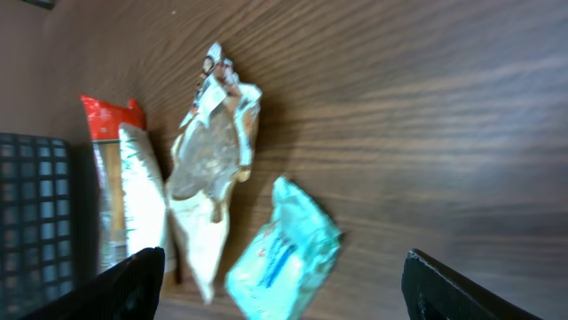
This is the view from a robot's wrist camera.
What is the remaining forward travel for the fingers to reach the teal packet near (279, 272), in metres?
0.091 metres

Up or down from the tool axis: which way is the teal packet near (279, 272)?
down

